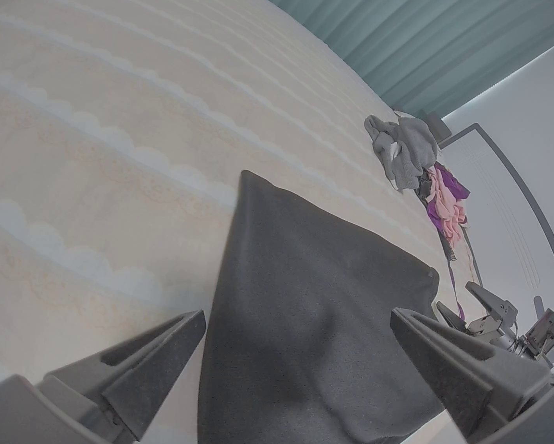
- Work out whether point [384, 130] or point [189, 221] is the more distant one.
= point [384, 130]
- Depth of point [218, 360] from the viewer? Measure in inches.
= 3.6
- how about point [168, 264], is it farther than 9 in from the camera
= Nope.
